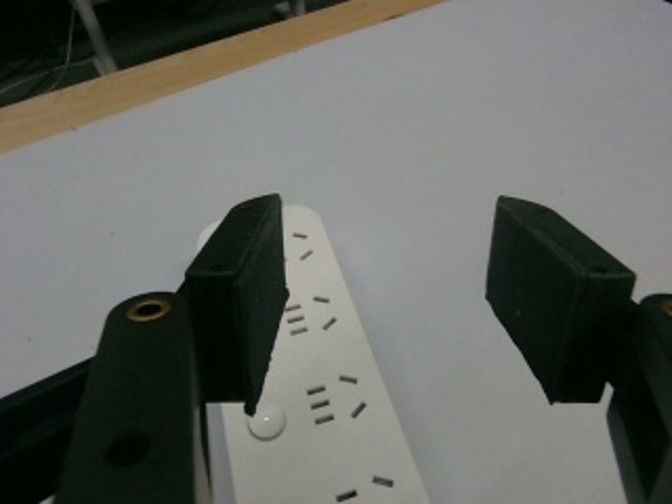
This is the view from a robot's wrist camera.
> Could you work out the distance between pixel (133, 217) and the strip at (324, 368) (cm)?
18
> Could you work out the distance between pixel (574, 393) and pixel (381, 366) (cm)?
15
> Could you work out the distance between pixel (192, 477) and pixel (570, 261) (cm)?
7
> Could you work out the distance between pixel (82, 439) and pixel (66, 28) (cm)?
206
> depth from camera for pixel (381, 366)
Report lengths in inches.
9
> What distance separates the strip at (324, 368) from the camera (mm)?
197
